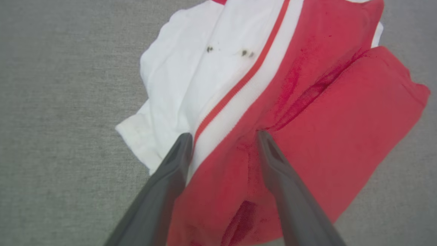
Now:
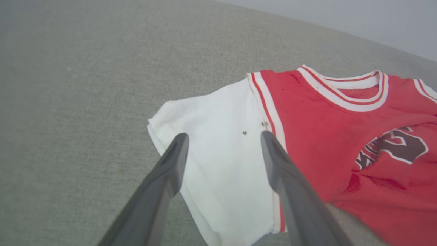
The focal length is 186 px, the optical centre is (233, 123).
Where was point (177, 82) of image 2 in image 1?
[118, 14]
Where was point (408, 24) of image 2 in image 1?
out of view
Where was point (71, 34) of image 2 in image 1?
out of view
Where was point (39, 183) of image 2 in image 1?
out of view
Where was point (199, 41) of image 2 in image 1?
out of view
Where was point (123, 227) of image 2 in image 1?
on the gripper
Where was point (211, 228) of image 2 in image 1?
hidden
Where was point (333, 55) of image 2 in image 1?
out of view
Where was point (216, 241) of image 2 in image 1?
hidden
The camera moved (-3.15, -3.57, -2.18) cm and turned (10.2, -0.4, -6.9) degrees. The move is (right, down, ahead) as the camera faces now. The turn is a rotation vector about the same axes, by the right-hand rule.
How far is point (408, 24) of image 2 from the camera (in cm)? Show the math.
In image 1: out of view, so can't triangulate
Estimated depth ≈ 52.3 cm
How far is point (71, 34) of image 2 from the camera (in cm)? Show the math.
In image 1: out of view, so can't triangulate
Estimated depth ≈ 22.2 cm
